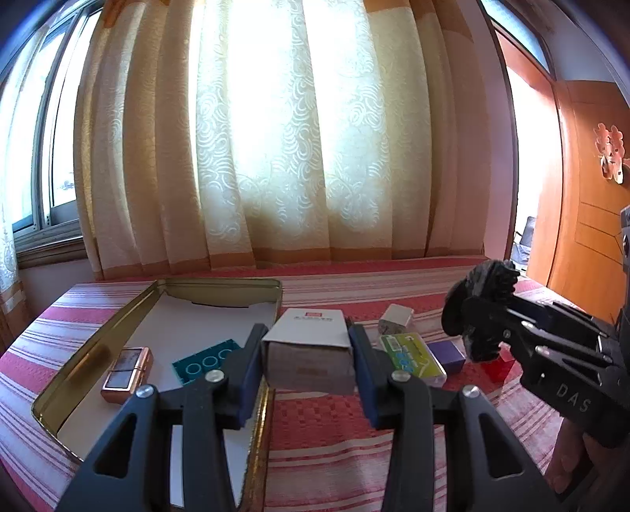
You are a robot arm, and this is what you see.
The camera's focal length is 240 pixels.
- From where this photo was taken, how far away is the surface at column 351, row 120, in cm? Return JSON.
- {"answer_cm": 41.1}
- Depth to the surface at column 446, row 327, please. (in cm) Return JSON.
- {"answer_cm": 15.2}
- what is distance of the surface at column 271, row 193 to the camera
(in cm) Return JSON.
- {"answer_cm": 45.7}
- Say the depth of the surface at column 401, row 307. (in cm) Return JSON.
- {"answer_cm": 30.9}
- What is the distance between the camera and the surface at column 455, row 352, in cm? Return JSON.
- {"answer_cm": 21.5}
